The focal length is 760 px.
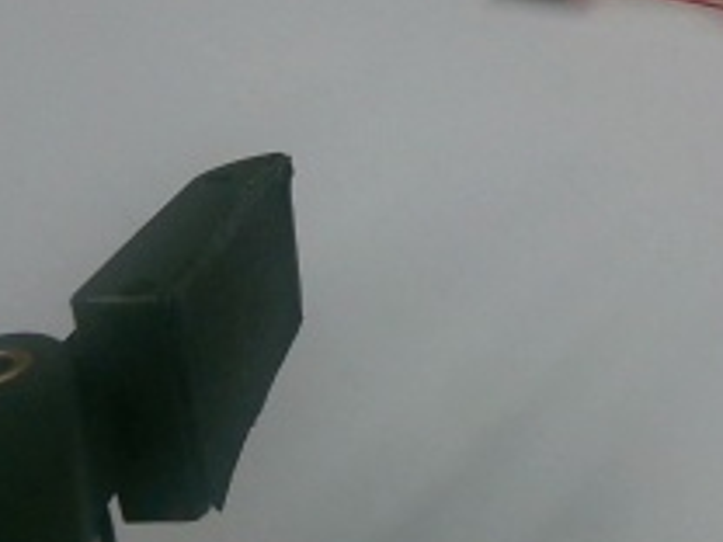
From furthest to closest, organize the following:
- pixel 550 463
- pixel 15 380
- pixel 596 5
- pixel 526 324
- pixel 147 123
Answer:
pixel 596 5 > pixel 147 123 > pixel 526 324 > pixel 550 463 > pixel 15 380

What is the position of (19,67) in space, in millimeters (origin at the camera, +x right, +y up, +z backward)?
(-109, 66, -265)

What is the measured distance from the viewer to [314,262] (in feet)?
0.726

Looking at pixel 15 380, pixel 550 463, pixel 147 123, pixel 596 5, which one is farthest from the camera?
pixel 596 5

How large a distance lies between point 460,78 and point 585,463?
0.143 metres

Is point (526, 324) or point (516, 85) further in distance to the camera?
point (516, 85)

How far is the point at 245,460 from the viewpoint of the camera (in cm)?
18.9

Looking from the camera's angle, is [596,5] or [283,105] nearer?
[283,105]

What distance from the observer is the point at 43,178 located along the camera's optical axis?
238mm

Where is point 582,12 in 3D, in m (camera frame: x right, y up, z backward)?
(0.088, 0.104, -0.288)

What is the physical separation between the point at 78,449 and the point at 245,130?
19.3 cm

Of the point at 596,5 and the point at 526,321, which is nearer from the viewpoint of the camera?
the point at 526,321

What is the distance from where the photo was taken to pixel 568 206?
0.764ft

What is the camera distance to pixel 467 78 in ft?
0.870

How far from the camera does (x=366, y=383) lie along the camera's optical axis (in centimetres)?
20.0

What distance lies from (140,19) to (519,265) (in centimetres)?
16.3

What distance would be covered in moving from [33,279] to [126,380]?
0.502ft

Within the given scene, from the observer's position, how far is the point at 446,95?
26.0 cm

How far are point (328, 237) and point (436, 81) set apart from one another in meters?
0.077

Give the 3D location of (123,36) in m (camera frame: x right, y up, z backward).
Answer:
(-0.080, 0.081, -0.274)

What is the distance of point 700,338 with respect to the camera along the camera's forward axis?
0.206 meters

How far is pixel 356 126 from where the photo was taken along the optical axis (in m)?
0.251

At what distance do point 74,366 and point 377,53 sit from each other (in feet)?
0.705
